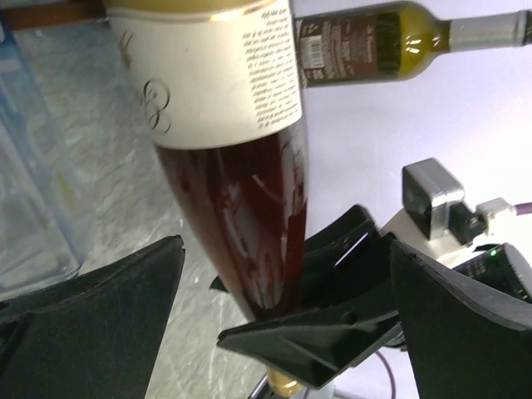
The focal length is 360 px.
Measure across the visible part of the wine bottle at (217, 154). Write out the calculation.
True size ≈ 6.6 cm
Endpoints: (160, 162), (306, 144)
Size in pixels = √((306 − 160)² + (162 − 144)²) = 147 px
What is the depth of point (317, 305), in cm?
26.8
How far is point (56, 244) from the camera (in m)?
0.15
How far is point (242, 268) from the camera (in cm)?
19.3
